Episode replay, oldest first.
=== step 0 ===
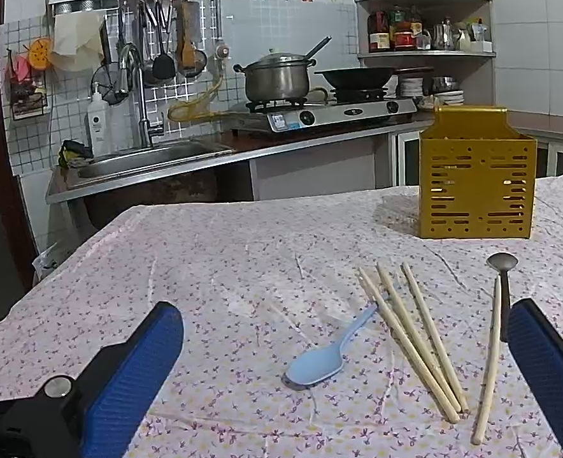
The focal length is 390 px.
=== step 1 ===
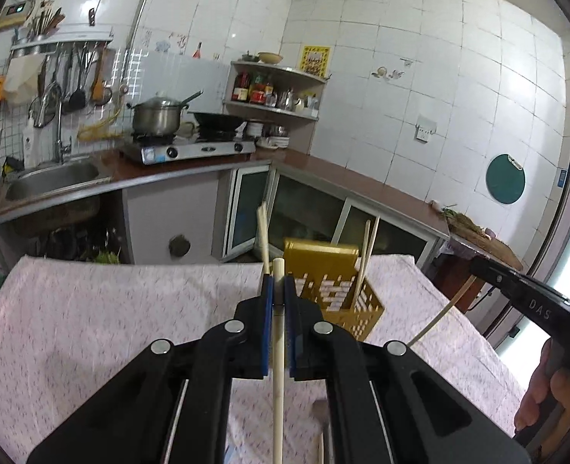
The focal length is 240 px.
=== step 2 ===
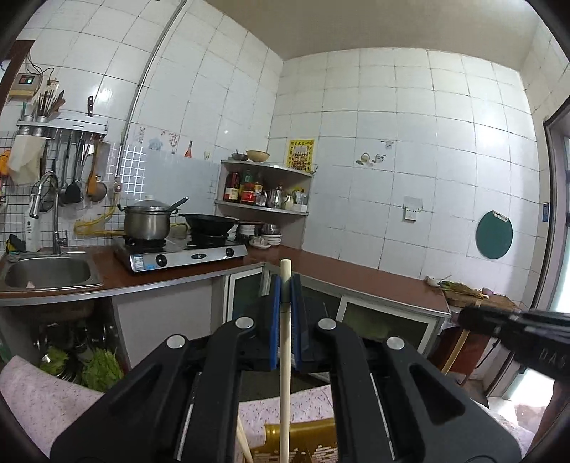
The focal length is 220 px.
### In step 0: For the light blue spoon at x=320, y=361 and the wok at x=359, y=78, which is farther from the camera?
wok

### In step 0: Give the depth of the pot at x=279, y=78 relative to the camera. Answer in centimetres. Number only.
136.0

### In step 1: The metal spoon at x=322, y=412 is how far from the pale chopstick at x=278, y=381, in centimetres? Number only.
22.4

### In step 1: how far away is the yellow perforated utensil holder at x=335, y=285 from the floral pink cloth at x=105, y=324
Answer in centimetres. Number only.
36.0

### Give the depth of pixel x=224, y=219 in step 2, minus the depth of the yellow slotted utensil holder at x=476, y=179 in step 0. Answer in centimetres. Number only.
86.1

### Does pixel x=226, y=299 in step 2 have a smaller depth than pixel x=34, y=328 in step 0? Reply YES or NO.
NO

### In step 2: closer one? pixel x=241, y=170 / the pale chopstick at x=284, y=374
pale chopstick at x=284, y=374

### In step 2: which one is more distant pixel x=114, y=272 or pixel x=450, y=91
pixel x=450, y=91

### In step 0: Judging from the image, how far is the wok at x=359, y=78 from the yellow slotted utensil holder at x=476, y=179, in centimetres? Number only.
124.6

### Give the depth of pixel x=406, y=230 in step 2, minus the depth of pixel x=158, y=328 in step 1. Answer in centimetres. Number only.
112.2

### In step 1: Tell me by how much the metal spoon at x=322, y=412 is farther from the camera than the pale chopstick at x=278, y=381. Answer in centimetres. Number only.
14.2

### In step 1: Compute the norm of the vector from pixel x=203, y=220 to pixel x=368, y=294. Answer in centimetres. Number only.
112.4

